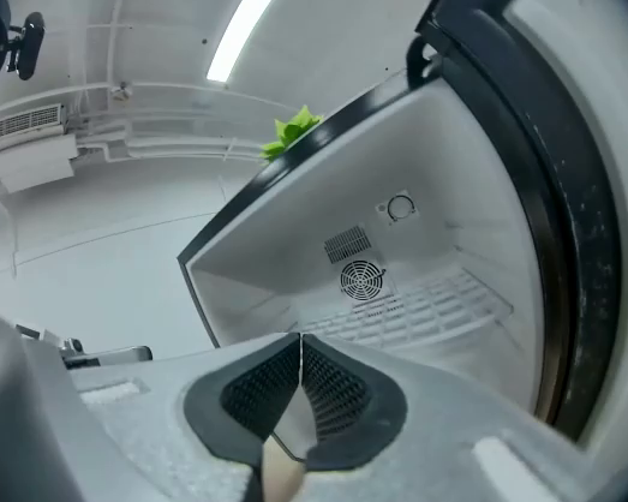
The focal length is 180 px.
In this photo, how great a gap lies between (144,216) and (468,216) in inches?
99.44

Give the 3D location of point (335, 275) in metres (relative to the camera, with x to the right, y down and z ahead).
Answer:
(0.045, 0.051, 0.372)

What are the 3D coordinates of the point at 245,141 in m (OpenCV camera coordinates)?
(-0.856, -1.389, 1.989)

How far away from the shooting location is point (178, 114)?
1.510 metres

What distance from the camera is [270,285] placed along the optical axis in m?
0.390

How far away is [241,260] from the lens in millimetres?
308

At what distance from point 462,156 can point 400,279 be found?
243 millimetres

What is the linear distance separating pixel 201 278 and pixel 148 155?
7.118 feet

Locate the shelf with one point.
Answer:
(428, 308)

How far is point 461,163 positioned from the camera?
4.90 inches

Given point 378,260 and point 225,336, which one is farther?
point 378,260

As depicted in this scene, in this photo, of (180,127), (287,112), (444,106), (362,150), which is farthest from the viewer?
(287,112)

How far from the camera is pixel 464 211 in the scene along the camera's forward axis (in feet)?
0.575

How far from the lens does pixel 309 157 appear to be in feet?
0.460

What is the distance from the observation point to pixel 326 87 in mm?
2503

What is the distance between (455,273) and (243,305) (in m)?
0.384

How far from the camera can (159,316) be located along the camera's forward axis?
4.615 ft

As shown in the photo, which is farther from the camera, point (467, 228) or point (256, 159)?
point (256, 159)
